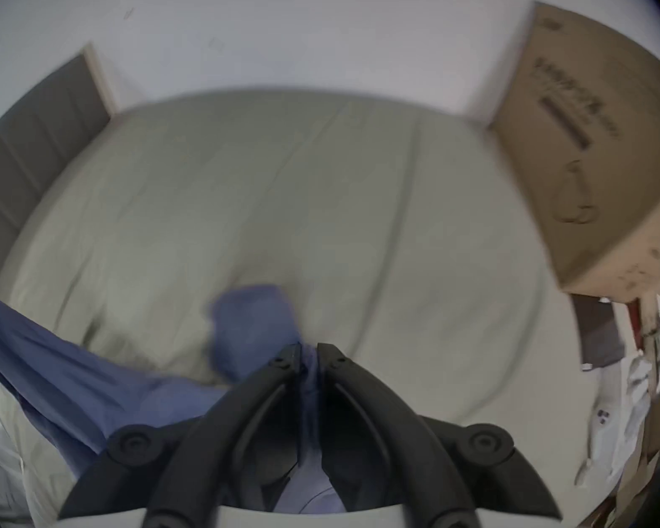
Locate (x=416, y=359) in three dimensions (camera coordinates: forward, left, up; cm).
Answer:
(27.3, -10.9, -11.9)

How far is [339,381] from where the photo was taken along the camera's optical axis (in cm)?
8.0

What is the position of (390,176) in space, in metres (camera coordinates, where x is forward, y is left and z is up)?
(0.420, -0.115, 0.162)

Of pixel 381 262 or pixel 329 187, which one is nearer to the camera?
pixel 381 262

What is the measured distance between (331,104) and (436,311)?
576 mm

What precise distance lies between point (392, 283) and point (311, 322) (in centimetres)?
12.1

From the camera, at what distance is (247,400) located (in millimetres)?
66

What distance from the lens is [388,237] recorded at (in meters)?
0.353

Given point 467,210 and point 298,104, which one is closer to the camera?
point 467,210

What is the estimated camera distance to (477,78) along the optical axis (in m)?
0.491

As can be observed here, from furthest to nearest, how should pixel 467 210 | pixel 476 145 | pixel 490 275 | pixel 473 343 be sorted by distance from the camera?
pixel 476 145, pixel 467 210, pixel 490 275, pixel 473 343

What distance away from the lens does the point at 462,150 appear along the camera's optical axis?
1.643 ft

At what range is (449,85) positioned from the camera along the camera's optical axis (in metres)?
0.542

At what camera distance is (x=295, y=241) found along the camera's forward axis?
339 mm

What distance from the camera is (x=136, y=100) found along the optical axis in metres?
0.598

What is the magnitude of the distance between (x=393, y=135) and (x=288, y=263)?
1.316ft

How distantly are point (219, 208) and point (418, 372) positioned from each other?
1.248 feet

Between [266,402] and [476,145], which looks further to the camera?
[476,145]

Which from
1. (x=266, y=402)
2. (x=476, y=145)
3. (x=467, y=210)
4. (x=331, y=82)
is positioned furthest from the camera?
(x=331, y=82)

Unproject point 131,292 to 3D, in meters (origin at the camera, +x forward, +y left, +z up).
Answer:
(0.277, 0.300, -0.049)

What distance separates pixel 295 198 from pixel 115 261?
13.29 inches

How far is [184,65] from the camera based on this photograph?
517mm

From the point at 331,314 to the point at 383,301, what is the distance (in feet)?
0.230
